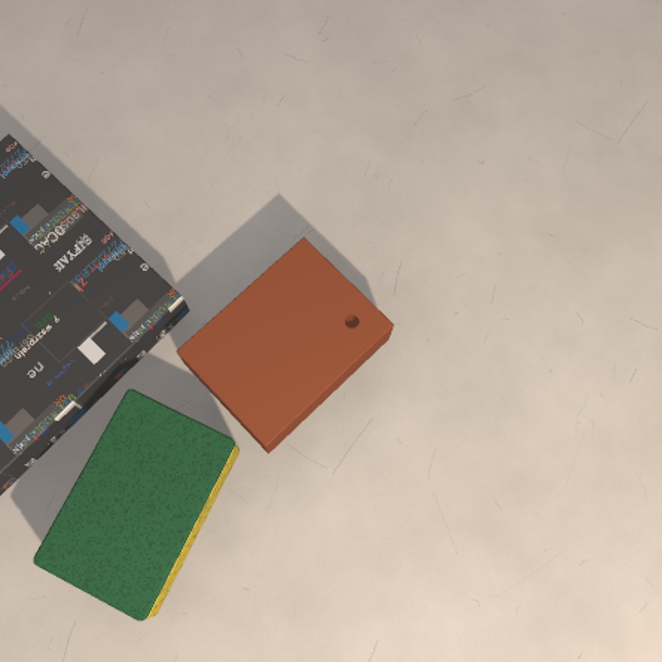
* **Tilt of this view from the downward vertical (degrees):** 15
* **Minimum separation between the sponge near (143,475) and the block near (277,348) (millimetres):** 9
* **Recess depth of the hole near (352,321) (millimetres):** 4
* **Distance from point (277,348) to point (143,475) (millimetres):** 87
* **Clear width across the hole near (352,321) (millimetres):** 7
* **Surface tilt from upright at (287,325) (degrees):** 90
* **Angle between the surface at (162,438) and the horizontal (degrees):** 0
